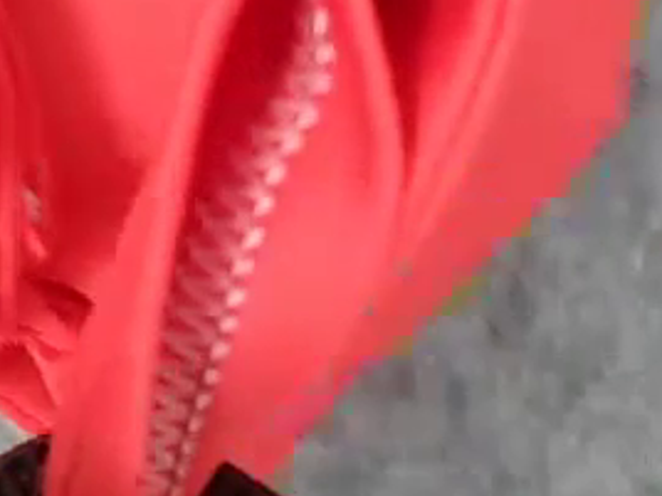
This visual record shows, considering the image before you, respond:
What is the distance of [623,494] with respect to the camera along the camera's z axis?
0.250 meters

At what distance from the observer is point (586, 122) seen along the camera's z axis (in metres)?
0.216

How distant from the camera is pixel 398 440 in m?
0.238

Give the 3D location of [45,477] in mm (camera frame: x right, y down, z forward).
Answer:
(-31, 25, 120)

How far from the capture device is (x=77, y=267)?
0.204m

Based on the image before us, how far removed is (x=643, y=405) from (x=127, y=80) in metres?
0.128

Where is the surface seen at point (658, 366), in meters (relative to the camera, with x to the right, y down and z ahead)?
(0.067, 0.025, 0.239)

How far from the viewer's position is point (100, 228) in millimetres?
202

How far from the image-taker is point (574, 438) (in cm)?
24.3

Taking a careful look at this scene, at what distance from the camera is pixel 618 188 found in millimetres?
224

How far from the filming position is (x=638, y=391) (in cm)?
24.0

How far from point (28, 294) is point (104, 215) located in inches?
0.84

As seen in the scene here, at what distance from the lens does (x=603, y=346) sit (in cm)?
23.6

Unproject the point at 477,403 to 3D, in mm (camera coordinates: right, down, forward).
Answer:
(30, 33, 237)
